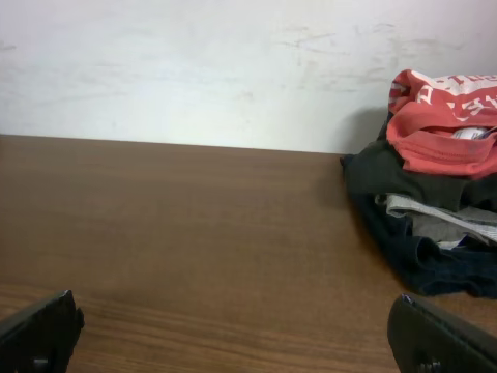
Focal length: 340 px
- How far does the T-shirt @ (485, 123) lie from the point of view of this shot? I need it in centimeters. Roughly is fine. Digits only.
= 33
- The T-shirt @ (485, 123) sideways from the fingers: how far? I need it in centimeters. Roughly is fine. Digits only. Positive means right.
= +25
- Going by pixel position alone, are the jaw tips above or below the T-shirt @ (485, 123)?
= below
